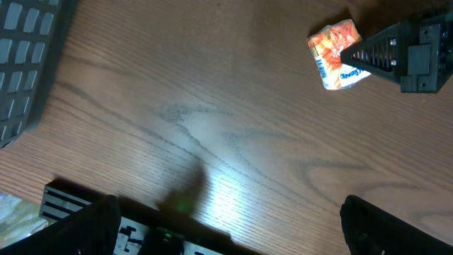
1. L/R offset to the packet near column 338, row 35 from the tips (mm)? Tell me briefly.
Approximately 134mm to the right.
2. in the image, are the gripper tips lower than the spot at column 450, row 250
No.
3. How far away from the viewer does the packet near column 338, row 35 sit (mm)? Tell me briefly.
Estimated at 277mm.
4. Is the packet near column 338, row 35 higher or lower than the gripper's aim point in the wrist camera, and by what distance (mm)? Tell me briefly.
Offset is 51mm up.
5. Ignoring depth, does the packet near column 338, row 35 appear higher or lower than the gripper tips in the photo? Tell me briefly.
The packet near column 338, row 35 is higher in the photo.
